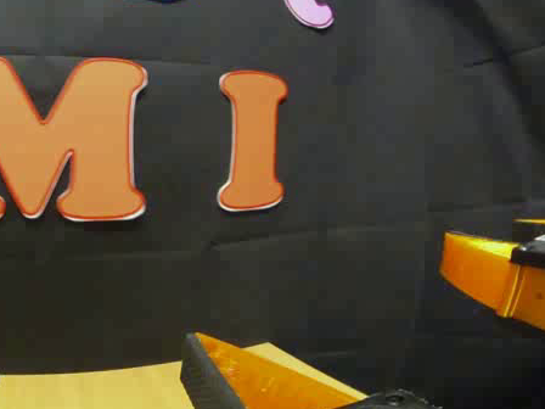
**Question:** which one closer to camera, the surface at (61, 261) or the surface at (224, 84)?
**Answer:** surface at (61, 261)

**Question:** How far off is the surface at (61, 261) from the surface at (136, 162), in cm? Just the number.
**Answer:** 22.6

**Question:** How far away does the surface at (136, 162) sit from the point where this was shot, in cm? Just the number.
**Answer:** 60.8

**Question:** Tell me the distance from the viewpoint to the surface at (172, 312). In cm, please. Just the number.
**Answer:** 68.4

